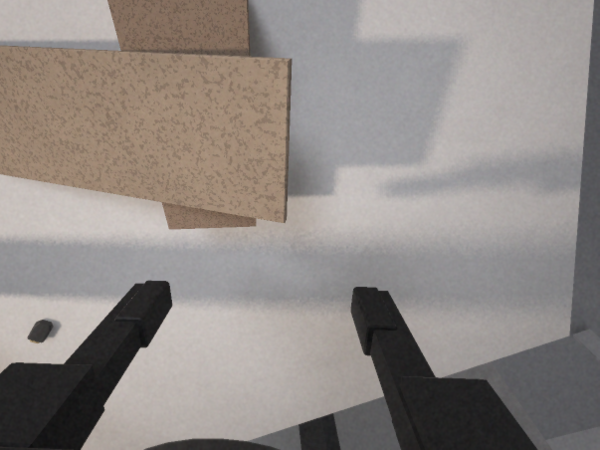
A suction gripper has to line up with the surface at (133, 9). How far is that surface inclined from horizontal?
0°.
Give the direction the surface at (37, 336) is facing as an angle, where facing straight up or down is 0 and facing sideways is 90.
3°.
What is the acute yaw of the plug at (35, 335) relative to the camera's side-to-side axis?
48°.
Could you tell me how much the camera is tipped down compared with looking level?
52°.
